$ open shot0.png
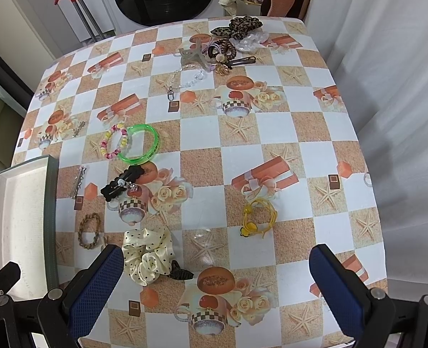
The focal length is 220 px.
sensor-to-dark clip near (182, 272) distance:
27.9 cm
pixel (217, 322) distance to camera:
26.2 cm
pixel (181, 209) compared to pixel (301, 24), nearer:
pixel (181, 209)
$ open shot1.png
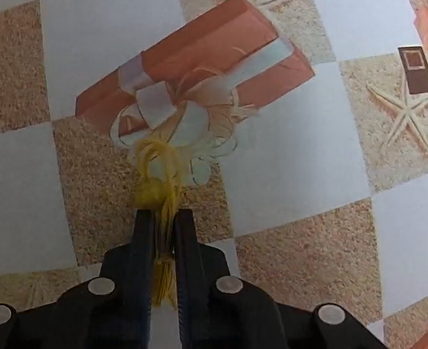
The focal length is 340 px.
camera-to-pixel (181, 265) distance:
8.6 cm
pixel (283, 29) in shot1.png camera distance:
14.3 cm
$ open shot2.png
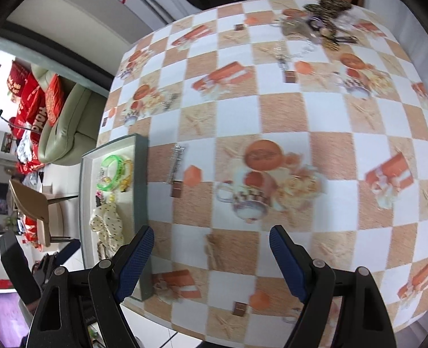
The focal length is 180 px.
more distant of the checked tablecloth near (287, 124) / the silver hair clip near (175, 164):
the silver hair clip
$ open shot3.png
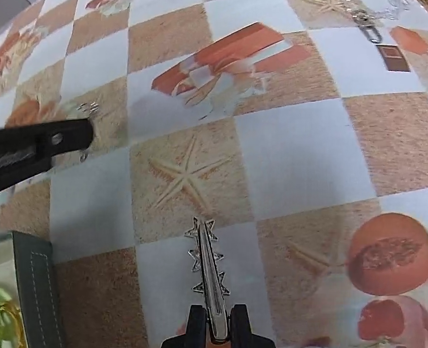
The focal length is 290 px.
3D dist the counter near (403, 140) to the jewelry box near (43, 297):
23.0 cm
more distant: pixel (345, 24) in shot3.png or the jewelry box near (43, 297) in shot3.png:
pixel (345, 24) in shot3.png
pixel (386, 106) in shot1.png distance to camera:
14.7 cm
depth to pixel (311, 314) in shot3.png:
12.2 cm
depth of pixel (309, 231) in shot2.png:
18.5 cm
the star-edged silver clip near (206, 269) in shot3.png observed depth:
12.6 cm
